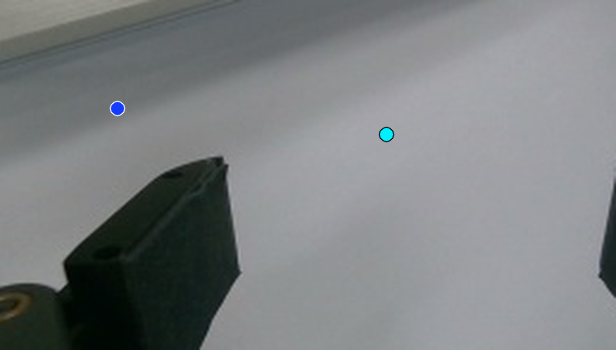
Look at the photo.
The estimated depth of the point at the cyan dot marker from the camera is 23 centimeters.
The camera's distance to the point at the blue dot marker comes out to 23 centimeters.
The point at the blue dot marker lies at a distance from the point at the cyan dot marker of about 11 centimeters.
